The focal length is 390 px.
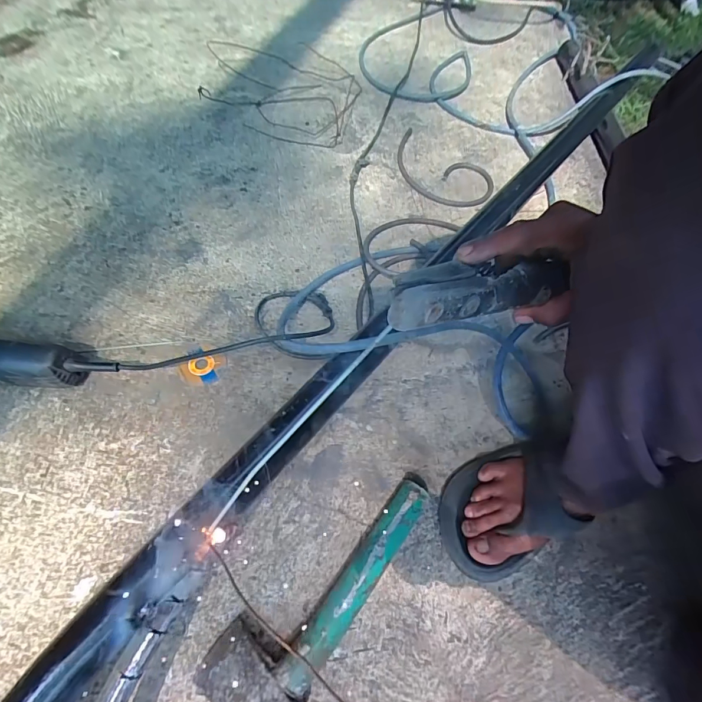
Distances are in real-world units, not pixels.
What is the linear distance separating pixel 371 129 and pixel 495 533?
0.76 m

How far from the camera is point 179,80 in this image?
0.84 meters

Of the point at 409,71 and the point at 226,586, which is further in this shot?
the point at 409,71

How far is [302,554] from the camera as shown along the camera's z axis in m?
0.41

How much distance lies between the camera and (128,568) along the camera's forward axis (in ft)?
1.01

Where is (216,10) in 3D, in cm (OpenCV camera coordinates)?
(-33.0, -83.9, 96.7)

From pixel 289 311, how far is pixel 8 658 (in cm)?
45.3

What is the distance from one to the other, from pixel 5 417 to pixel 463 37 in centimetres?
133.9

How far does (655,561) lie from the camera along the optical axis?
17.38 inches

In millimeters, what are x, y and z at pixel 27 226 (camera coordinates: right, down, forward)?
(-500, -192, 607)

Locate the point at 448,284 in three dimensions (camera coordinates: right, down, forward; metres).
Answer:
(0.060, -0.041, 0.239)

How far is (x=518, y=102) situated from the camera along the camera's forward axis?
911mm

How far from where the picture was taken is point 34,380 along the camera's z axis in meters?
0.45

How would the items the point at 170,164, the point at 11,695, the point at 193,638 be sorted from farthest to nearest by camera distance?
the point at 170,164 > the point at 193,638 > the point at 11,695

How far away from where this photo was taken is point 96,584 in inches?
15.26

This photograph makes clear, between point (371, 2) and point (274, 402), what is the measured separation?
48.00 inches

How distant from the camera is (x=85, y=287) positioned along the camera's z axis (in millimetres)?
558

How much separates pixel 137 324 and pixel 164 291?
0.205 feet

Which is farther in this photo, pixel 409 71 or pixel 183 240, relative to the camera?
pixel 409 71

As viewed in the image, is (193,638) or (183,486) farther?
(183,486)

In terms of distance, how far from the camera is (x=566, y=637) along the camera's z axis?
0.40 metres

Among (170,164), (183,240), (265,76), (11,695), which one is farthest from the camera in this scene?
(265,76)

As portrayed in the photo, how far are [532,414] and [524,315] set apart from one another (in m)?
0.25
